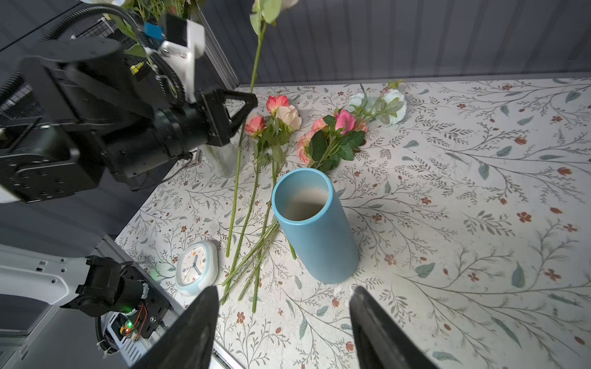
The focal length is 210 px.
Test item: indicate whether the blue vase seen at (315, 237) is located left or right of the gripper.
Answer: right
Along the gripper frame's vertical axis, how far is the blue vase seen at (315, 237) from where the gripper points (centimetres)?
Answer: down: 6.9
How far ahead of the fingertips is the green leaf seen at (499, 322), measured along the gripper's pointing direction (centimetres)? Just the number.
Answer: 9.9
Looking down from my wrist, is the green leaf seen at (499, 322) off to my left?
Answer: No
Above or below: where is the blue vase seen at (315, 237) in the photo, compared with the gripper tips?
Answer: Above
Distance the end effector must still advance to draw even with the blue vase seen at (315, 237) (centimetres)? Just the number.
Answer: 11.6
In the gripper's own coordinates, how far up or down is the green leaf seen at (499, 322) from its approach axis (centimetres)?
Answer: down: 19.0
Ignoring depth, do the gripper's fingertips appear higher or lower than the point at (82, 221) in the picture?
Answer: Lower
